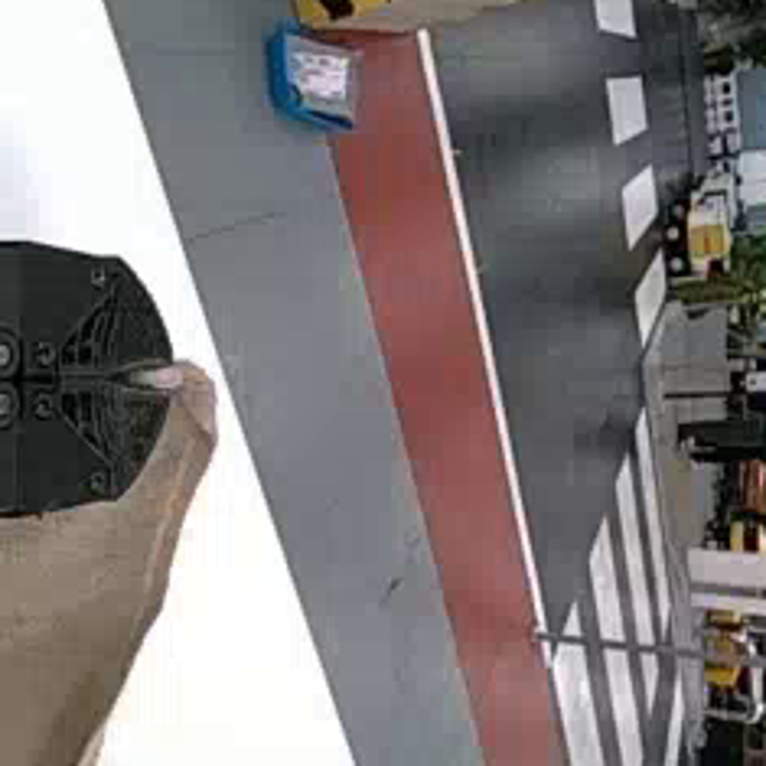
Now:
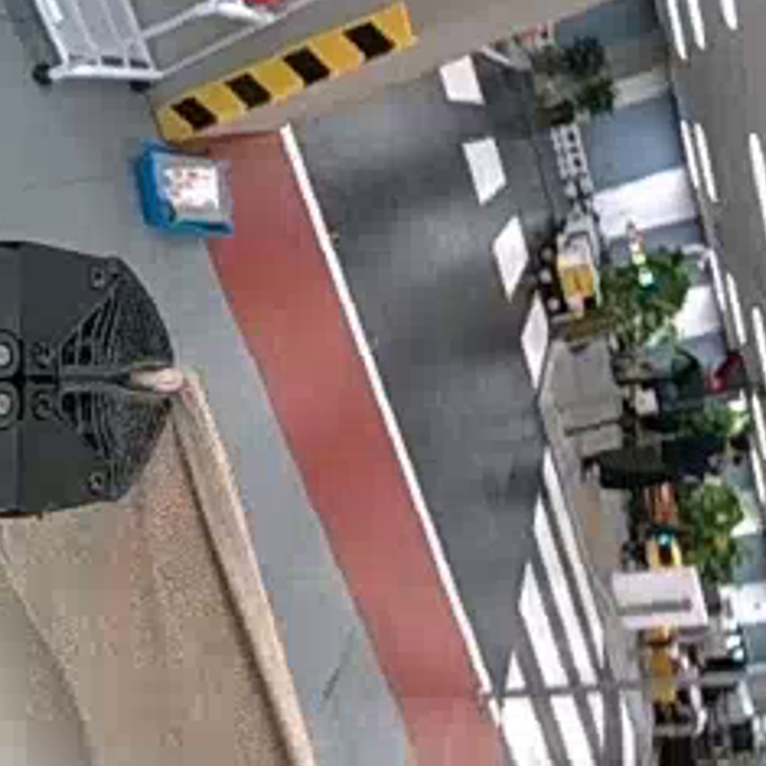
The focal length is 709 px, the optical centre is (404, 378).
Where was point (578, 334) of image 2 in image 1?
[698, 298]
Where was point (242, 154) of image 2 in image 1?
[376, 53]
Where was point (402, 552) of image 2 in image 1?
[479, 481]
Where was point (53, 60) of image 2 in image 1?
out of view
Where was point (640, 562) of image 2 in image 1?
[722, 543]
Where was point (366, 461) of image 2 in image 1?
[457, 385]
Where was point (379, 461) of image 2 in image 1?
[470, 387]
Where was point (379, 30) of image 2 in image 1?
out of view
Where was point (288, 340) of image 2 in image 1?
[396, 250]
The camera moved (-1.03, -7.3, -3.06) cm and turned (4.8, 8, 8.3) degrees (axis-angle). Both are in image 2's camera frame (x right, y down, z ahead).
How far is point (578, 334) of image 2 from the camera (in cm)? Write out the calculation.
Match in image 1: (698, 298)
Lens distortion: small
Without the rotation = (698, 298) rotated by (-4.8, -8, -8.3) degrees = (577, 327)
Disparity in y = 327 - 334 = -7 px, too small to triangulate
Depth ≈ 863.6 cm
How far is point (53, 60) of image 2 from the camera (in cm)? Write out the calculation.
Match in image 1: out of view, so can't triangulate
Depth ≈ 171.1 cm
